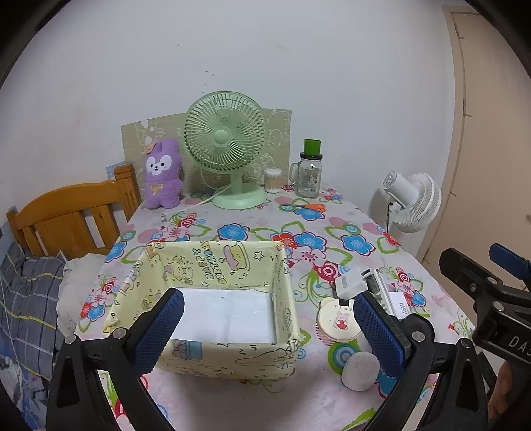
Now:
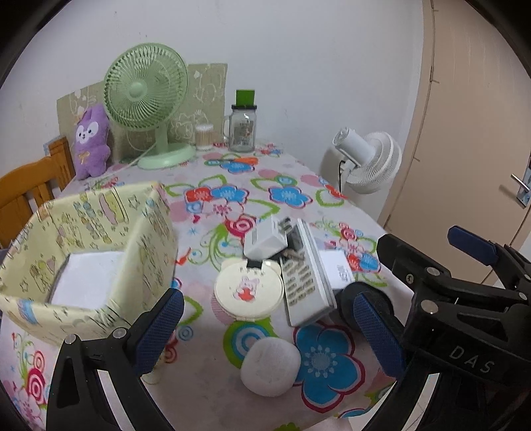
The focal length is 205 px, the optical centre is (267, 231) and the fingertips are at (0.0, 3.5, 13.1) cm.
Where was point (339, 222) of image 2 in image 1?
[396, 267]
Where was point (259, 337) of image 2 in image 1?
[351, 353]
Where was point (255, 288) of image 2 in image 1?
[346, 320]
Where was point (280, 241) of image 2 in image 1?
[364, 287]
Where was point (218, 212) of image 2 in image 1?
[306, 259]
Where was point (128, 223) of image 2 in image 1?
[249, 270]
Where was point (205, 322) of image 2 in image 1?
[313, 345]
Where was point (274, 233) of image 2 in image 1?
[361, 281]
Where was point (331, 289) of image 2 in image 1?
[397, 319]
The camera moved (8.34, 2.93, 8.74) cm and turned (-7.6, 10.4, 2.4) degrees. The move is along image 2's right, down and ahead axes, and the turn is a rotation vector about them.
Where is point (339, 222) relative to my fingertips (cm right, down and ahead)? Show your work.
In image 1: (396, 267)
Lens distortion: too large to triangulate
Estimated depth ≈ 32.7 cm
Right of the camera ≈ 12.0 cm
Down from the camera ≈ -1.5 cm
Offset = (right, down, depth) − fingertips = (12.0, -1.5, 32.7) − (0.0, 3.5, 13.1) = (12.0, -5.0, 19.6) cm
Between the fingers? no
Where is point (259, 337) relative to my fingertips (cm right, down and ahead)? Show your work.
In image 1: (351, 353)
Lens distortion: too large to triangulate
Estimated depth ≈ 17.4 cm
Right of the camera ≈ -0.7 cm
Down from the camera ≈ 10.0 cm
Offset = (right, down, depth) − fingertips = (-0.7, 10.0, 17.4) − (0.0, 3.5, 13.1) = (-0.7, 6.5, 4.3) cm
Between the fingers? no
